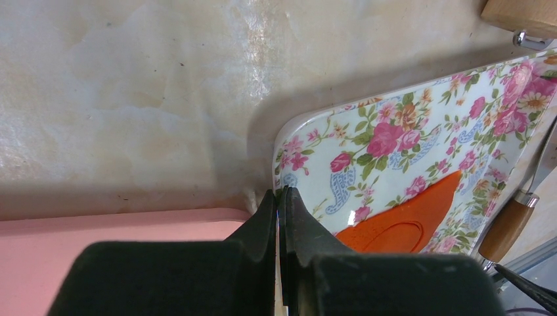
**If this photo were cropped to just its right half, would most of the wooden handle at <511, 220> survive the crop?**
yes

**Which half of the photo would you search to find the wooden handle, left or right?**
right

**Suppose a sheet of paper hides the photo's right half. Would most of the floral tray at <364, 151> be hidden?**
yes

